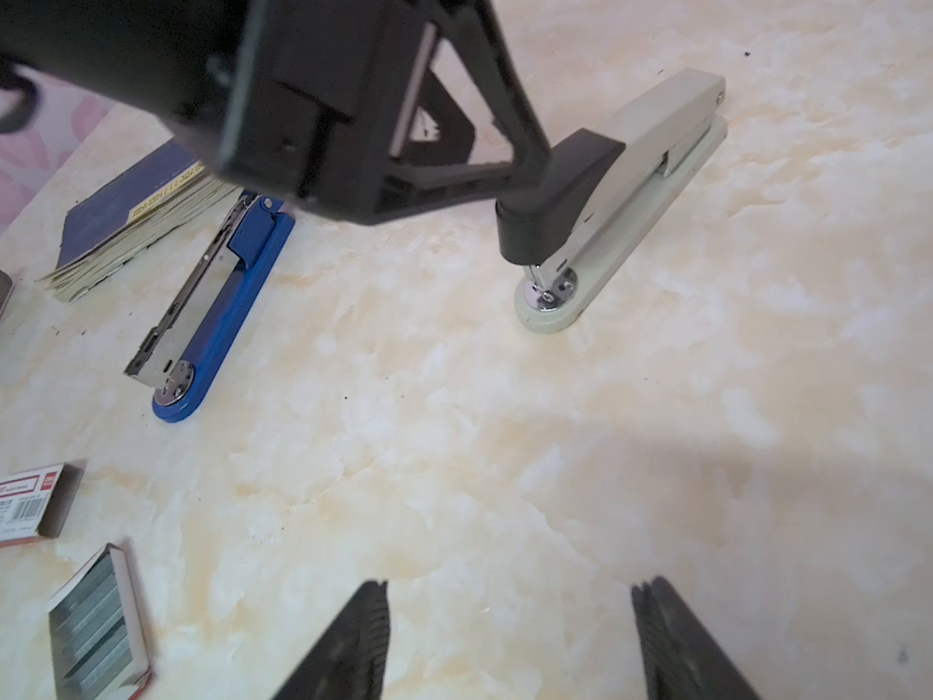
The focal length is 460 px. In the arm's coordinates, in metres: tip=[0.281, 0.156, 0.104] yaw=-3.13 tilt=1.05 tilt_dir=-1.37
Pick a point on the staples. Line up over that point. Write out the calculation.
Staples: at (91, 634)
Where the gripper would land: (587, 621)
Error right in the picture: about -0.244 m
Error up in the picture: about -0.001 m
Picture right, in the arm's axes = (cos(yaw), sin(yaw)) = (cos(-3.13), sin(-3.13)) = (-1.000, -0.012)
Picture up, in the arm's axes = (-sin(yaw), cos(yaw)) = (0.012, -1.000)
Move = error right * picture right + error up * picture up = -0.244 * (-1.000, -0.012) + (-0.001) * (0.012, -1.000) = (0.244, 0.004) m
New position = tip + move = (0.281, 0.156) + (0.244, 0.004) = (0.525, 0.160) m
Length of the move = sqrt(0.244^2 + 0.004^2) = 0.244 m
Lined up already (within 0.02 m)? 0.244 >= 0.02, so no
